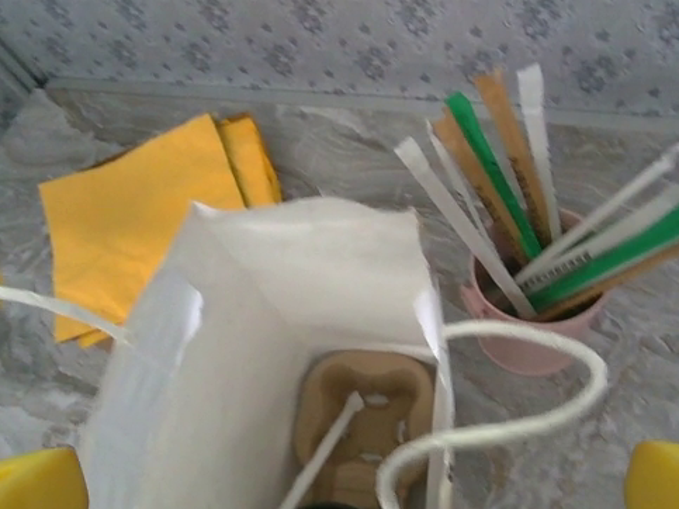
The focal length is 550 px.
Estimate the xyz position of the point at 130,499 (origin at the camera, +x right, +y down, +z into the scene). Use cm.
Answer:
(-9.4, 11.0, 24.4)

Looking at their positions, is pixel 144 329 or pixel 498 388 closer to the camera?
pixel 144 329

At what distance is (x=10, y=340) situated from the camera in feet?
1.944

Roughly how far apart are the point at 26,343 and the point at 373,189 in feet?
1.328

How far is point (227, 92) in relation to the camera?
714 mm

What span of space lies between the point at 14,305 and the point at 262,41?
0.409 meters

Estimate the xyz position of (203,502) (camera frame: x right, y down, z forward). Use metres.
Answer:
(-0.077, 0.140, 0.307)

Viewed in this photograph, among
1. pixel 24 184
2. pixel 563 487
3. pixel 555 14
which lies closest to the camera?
pixel 563 487

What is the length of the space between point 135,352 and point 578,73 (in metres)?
0.498

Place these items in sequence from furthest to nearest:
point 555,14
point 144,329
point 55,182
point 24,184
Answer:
point 24,184
point 55,182
point 555,14
point 144,329

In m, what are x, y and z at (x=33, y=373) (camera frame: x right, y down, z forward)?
(-0.316, 0.123, 0.566)

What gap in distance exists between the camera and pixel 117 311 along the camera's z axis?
496 mm

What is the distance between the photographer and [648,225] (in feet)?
0.983

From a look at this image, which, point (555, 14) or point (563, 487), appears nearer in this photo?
point (563, 487)

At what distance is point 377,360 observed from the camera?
44.1cm

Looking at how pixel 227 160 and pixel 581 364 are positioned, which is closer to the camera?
pixel 581 364

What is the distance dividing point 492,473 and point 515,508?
29mm

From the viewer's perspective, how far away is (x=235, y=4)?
23.71 inches

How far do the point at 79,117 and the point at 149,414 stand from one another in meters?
0.611

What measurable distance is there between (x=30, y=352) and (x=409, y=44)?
515 mm

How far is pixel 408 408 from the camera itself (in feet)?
1.456

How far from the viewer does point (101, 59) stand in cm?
75.6

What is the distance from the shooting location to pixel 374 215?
0.250m
